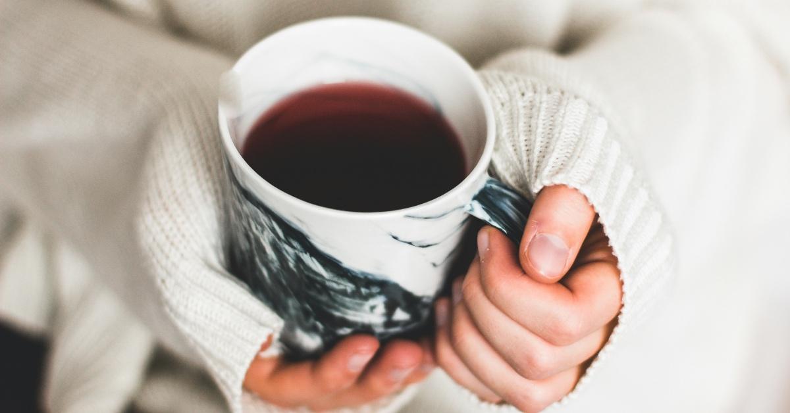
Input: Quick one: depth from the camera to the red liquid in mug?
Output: 268 millimetres
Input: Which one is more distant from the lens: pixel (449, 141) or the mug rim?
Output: Pixel (449, 141)
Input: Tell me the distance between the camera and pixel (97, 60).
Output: 344 millimetres
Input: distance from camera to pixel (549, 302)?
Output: 242 millimetres
